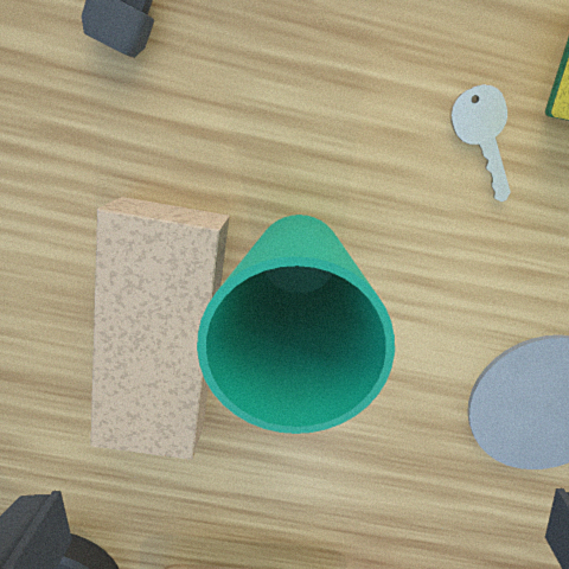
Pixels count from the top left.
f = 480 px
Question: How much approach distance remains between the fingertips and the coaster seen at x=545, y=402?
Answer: 17.4 centimeters.

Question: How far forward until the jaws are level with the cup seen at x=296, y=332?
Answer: 13.3 centimeters.

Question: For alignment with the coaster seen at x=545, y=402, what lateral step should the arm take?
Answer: 14.3 centimeters to the right.

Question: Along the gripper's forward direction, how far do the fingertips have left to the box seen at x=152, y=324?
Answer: 14.5 centimeters.

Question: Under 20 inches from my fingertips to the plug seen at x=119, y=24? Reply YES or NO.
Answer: YES.

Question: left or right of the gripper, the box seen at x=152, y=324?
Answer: Left.

